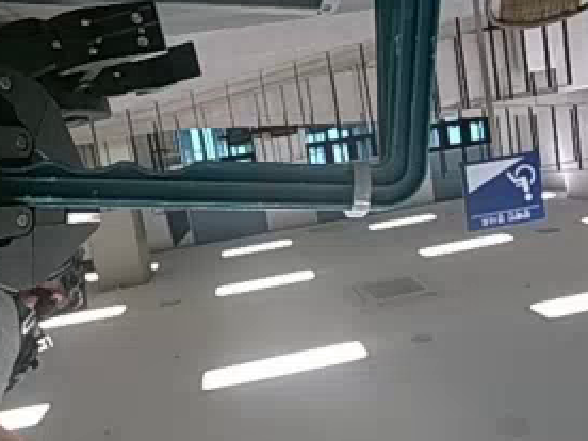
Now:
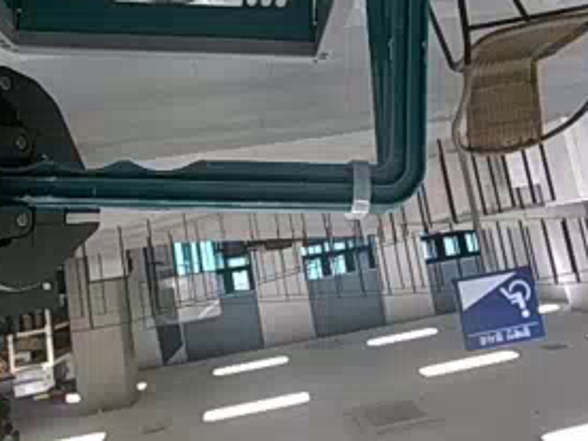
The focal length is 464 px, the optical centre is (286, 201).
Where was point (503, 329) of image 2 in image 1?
[505, 211]
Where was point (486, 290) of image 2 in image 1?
[493, 174]
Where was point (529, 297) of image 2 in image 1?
[533, 181]
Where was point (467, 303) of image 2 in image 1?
[473, 186]
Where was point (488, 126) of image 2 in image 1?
out of view
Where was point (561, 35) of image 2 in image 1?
out of view
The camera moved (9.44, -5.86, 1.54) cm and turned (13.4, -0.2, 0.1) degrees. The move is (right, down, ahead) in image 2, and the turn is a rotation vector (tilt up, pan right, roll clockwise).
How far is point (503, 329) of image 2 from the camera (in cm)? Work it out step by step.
Same point in image 1: (505, 211)
Lens distortion: small
With the camera's turn undone = (505, 211) rotated by (-13.4, 0.2, -0.1) degrees = (514, 322)
Disparity in x = 514 - 503 = 11 px
Pixels from centre = 514 - 286 = 228 px
Depth = (focal length × move right - pixels from centre × move ahead) / disparity = (464 × 9.44 - 228 × 1.54) / 11 = (4380.16 - 351.12) / 11 = 4029.04 / 11 = 366.3 cm
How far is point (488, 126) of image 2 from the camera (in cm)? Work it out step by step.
Same point in image 1: out of view, so can't triangulate
Depth ≈ 191.1 cm
